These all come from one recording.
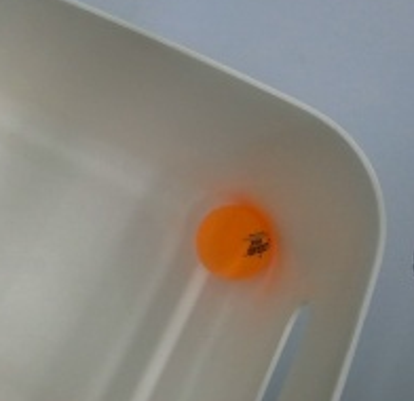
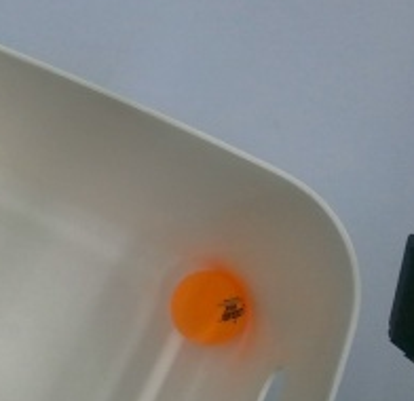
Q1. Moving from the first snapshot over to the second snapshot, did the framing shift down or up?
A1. up

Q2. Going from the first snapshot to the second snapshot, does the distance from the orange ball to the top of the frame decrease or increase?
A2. increase

